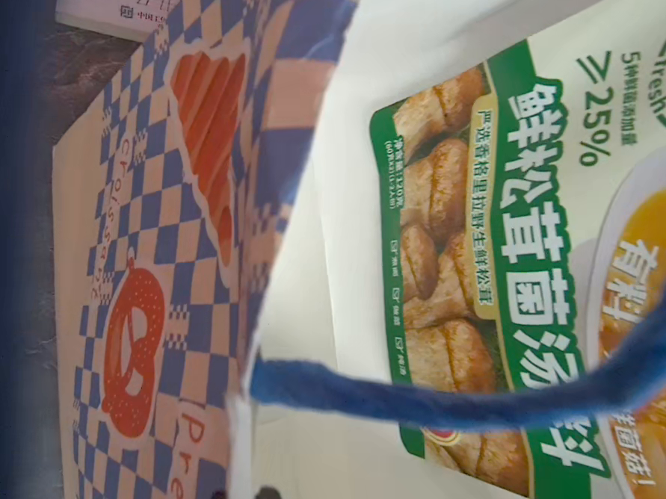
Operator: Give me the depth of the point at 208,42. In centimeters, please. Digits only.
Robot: 12.3
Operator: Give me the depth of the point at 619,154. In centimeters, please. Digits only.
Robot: 20.2
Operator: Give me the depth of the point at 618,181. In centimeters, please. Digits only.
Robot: 20.4
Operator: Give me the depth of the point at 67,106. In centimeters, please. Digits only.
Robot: 31.7
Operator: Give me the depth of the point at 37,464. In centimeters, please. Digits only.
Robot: 28.0
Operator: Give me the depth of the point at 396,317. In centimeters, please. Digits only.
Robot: 27.5
